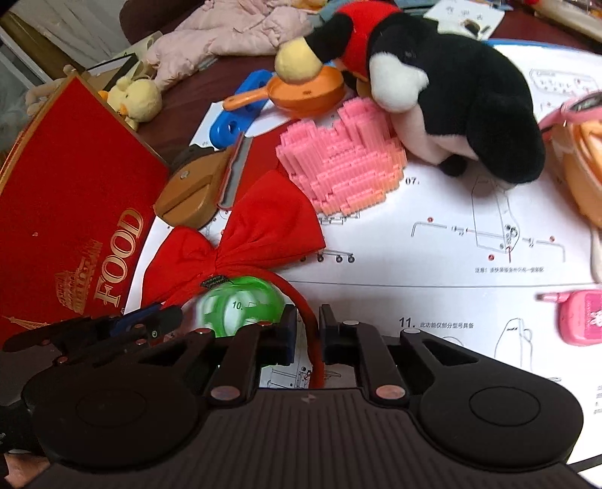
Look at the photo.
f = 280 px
Question: Is point (529, 220) nearer than 400 mm to the camera or not? Return JSON.
Answer: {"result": true}

Question: How far back from the lens is point (408, 337) in mm? Return JSON.
Answer: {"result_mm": 85}

Question: Point (179, 417) or point (193, 158): which one is farther away from the camera? Return JSON.
Answer: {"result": "point (193, 158)"}

Question: Between point (466, 303) and point (370, 296), what's closest to the camera? Return JSON.
Answer: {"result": "point (466, 303)"}

Question: What depth would a depth sensor at the camera report for point (228, 53) in mm? Return JSON.
Answer: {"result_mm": 552}

Question: Please estimate how far point (529, 220) lies from point (408, 337). [mm] Return JSON.
Answer: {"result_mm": 152}

